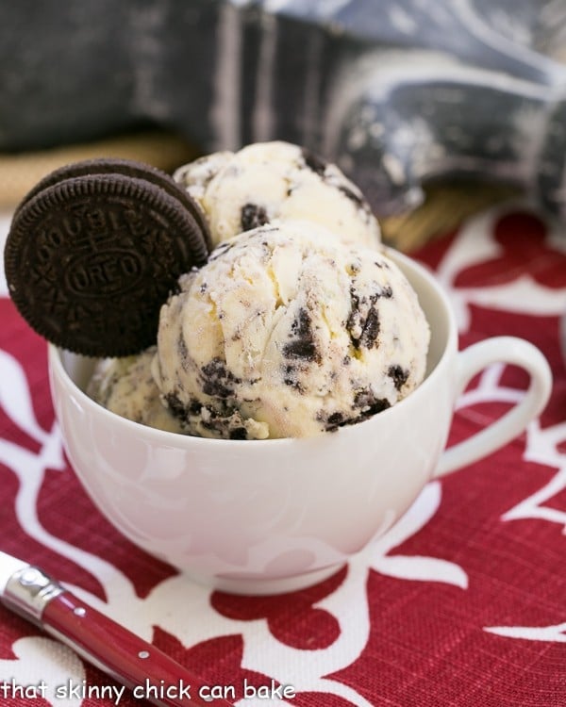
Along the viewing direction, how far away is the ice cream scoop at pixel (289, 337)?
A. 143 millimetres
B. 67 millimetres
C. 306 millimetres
C. 306 millimetres
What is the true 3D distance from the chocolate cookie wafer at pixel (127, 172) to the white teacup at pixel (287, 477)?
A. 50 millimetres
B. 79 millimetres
B. 79 millimetres
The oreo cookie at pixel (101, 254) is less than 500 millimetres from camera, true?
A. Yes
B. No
A. Yes
